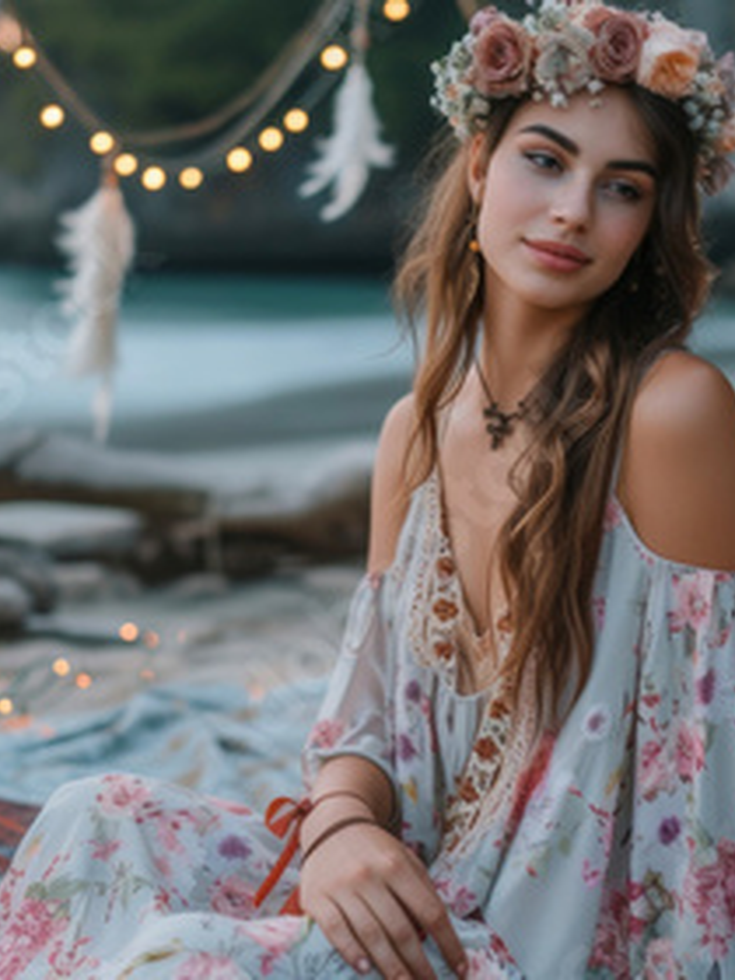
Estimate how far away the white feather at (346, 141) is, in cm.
294.6
